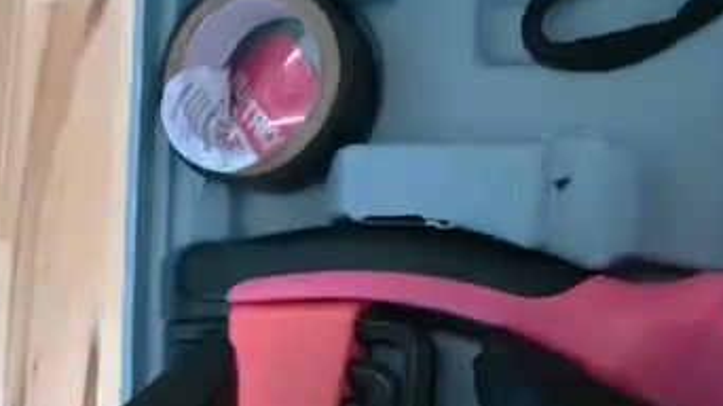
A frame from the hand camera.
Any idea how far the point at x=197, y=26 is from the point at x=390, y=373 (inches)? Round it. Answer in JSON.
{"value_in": 3}

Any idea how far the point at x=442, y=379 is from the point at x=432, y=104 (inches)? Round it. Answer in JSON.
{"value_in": 2}

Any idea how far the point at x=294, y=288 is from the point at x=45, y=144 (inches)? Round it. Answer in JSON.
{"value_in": 5}

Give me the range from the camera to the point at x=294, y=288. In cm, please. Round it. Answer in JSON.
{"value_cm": 12}

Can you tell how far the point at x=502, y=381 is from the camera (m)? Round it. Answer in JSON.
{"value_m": 0.10}

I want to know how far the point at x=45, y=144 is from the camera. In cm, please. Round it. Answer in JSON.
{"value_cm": 20}

